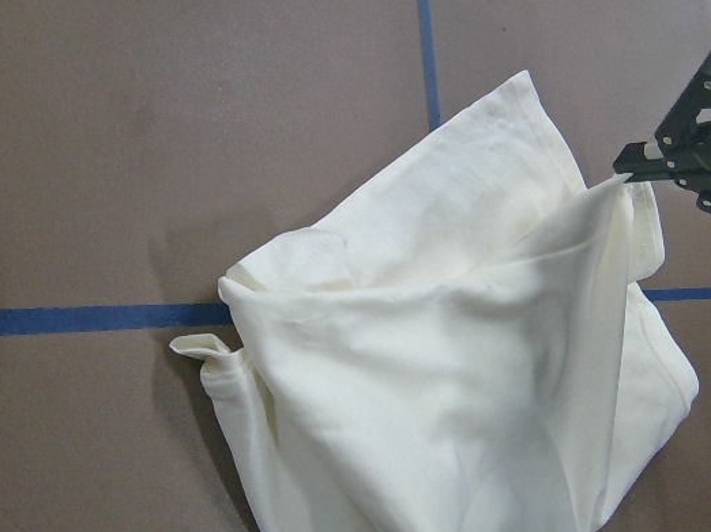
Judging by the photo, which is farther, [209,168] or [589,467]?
[589,467]

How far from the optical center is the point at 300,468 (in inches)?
11.09

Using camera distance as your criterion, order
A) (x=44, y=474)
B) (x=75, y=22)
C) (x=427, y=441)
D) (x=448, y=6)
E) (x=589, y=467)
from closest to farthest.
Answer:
(x=44, y=474) → (x=75, y=22) → (x=427, y=441) → (x=589, y=467) → (x=448, y=6)

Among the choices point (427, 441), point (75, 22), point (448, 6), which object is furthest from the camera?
point (448, 6)

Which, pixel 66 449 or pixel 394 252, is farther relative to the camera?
pixel 394 252

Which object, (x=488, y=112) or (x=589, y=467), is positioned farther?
(x=488, y=112)

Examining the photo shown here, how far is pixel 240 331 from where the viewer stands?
274mm

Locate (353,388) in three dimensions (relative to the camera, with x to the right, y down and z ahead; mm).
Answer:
(-1, 58, 297)

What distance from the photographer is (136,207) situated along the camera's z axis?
271mm

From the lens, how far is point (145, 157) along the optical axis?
0.276 meters

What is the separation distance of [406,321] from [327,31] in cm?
16.1

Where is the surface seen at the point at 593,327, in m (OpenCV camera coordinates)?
(0.137, 0.035, 0.366)

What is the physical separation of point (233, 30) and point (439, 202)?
143 millimetres

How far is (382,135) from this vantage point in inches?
14.03

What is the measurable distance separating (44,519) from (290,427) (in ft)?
0.332

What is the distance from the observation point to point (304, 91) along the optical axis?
329mm

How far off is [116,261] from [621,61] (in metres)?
0.433

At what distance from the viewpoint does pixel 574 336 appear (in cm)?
36.3

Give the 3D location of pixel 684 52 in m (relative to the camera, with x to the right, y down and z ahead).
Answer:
(0.299, -0.194, 0.580)

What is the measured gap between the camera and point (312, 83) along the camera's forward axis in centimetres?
33.3

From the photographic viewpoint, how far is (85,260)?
255mm

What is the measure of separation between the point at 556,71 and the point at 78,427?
0.390m

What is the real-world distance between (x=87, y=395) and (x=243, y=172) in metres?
0.121
